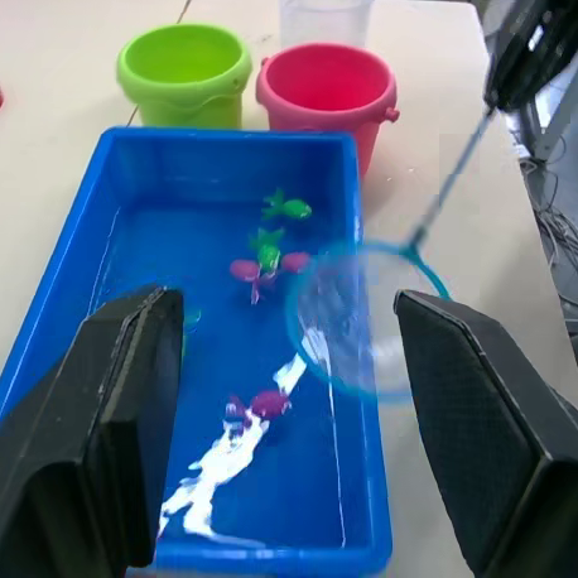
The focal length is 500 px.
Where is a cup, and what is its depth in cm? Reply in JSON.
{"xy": [323, 6], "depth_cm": 50.8}
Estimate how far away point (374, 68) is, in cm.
43.9
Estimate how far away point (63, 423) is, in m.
0.057
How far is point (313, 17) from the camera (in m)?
0.489
